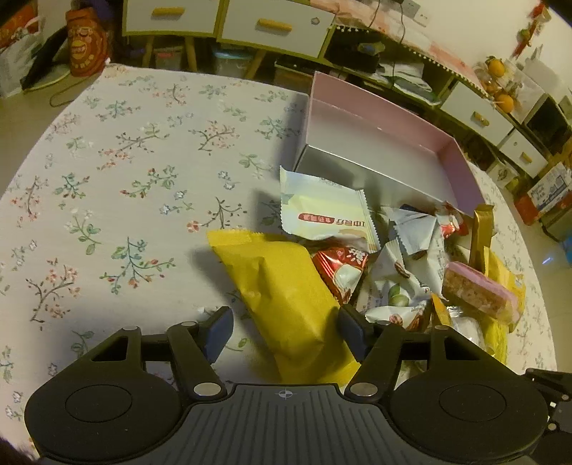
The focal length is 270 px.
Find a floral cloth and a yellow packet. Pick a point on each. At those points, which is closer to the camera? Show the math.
Floral cloth: at (156, 158), depth ≈ 22.3 cm
Yellow packet: at (292, 309), depth ≈ 13.7 cm
Depths: 13.7 < 22.3
Answer: yellow packet
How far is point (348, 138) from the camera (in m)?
0.321
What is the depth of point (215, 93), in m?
0.301
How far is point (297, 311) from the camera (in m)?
0.137
